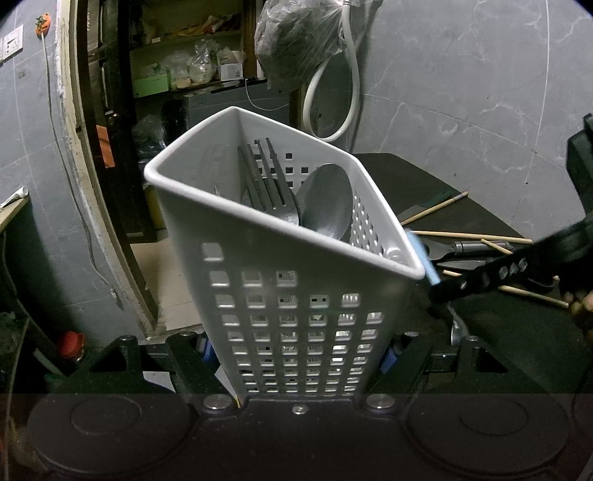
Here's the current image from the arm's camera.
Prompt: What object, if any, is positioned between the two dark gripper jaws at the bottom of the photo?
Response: A white perforated plastic basket

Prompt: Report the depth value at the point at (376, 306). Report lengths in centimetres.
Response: 8.5 cm

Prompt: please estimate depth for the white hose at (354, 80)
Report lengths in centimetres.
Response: 64.2 cm

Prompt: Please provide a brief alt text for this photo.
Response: Gripper at a white utensil basket near a dark countertop

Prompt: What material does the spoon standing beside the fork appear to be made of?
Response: Shiny metal

